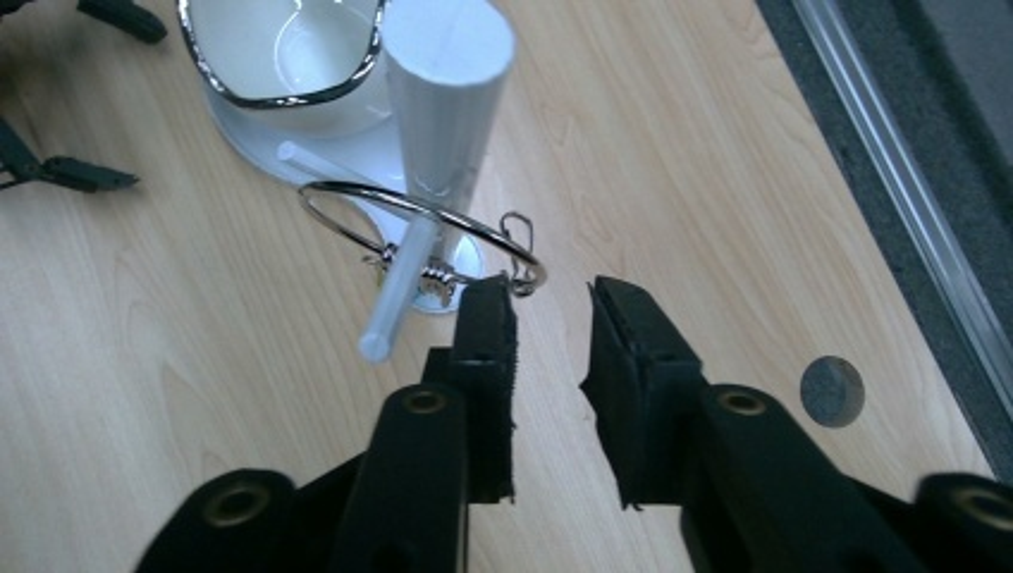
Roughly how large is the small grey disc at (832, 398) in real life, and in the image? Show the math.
Physical span ≈ 4.9 cm
Opposite edges: (832, 356), (832, 428)
Span in pixels = 428 - 356 = 72 px
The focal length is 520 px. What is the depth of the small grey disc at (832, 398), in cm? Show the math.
Distance from the camera = focal length × physical span / span in pixels = 520 × 4.9 / 72 = 35.4 cm
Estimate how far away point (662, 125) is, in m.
0.36
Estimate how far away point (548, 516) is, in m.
0.32
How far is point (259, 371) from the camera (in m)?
0.31
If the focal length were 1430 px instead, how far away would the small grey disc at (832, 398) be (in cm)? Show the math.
Distance from the camera = focal length × physical span / span in pixels = 1430 × 4.9 / 72 = 97.3 cm
